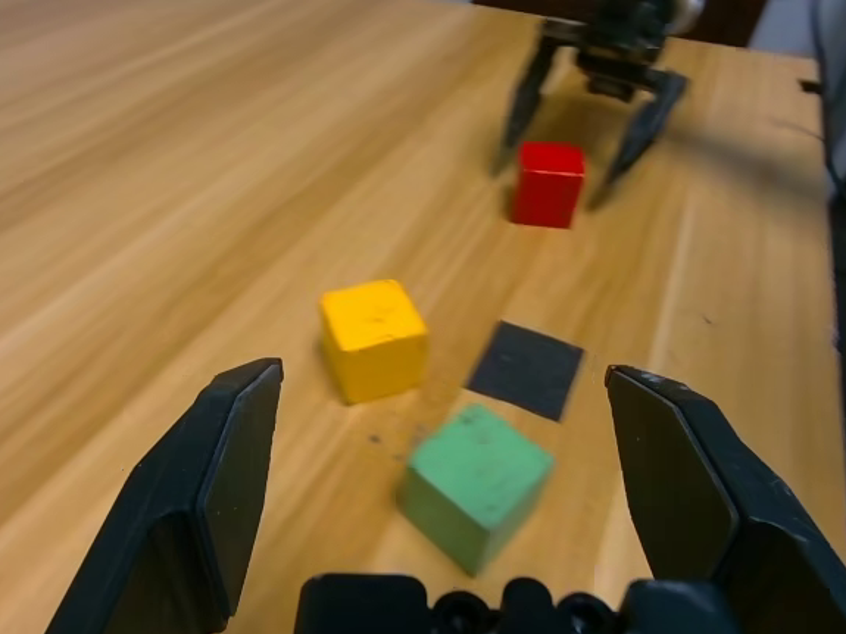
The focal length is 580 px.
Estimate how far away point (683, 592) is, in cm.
6.3
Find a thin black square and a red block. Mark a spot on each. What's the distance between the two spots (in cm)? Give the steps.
Thin black square: at (525, 368), depth ≈ 29.6 cm
Red block: at (551, 175), depth ≈ 35.8 cm
Offset in the image plane ≈ 12.3 cm
Depth offset = 35.8 − 29.6 = 6.2 cm
Straight-line distance = √(offset in the image plane² + depth offset²) = √(12.3² + 6.2²) = 13.8 cm
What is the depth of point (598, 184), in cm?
42.9
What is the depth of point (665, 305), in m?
0.334
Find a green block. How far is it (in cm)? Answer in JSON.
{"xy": [475, 477], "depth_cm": 20.6}
